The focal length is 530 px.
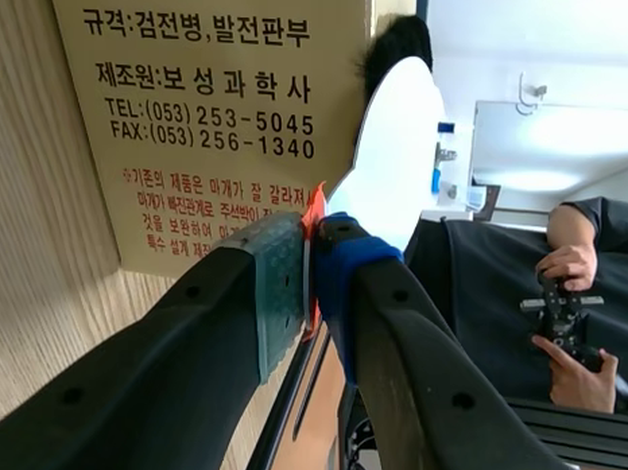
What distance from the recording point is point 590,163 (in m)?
2.821

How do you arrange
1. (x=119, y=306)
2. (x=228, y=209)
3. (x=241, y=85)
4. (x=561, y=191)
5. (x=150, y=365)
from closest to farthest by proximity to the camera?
(x=150, y=365), (x=241, y=85), (x=228, y=209), (x=119, y=306), (x=561, y=191)

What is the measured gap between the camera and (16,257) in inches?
6.71

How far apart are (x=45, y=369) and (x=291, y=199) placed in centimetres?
10.3

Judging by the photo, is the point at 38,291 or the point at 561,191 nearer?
the point at 38,291

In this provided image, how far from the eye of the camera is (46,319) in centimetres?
18.6

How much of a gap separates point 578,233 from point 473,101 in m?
1.712

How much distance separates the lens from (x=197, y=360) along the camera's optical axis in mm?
75

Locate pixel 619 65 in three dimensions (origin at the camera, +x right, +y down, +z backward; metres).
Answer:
(1.452, -0.810, -2.356)

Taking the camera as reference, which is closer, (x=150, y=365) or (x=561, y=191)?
(x=150, y=365)

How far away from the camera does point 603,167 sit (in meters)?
2.833

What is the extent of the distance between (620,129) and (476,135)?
720mm

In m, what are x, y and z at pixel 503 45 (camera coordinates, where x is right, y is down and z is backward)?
(0.887, -0.893, -2.377)

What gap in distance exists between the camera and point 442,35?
94.10 inches

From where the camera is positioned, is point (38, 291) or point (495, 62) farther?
point (495, 62)

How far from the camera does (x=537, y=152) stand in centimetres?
285.1

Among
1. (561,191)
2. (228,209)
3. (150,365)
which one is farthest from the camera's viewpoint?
(561,191)

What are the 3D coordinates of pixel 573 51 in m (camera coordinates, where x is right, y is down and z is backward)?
(1.199, -0.849, -2.310)

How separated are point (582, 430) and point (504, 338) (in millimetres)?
249

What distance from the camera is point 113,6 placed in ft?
0.503

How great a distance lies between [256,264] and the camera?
89 mm

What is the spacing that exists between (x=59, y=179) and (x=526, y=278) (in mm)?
968

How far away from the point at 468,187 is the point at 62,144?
2.551 meters
